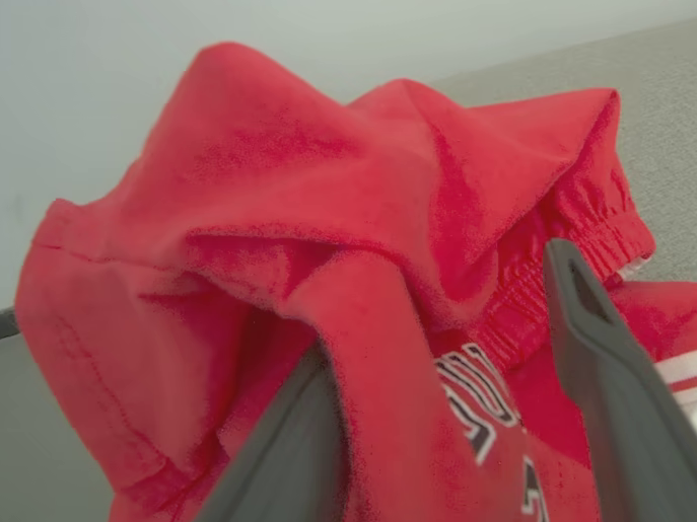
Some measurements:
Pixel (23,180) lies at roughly 68.9 cm from the camera.
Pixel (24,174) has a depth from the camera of 68.4 cm.
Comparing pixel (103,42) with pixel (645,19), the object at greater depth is pixel (645,19).
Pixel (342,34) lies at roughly 64.4 cm from the camera.
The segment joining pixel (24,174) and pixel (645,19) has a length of 87.6 cm.
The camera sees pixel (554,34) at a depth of 68.8 cm.
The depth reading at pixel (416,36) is 66.0 cm.
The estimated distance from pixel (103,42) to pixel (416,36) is 36.0 cm.
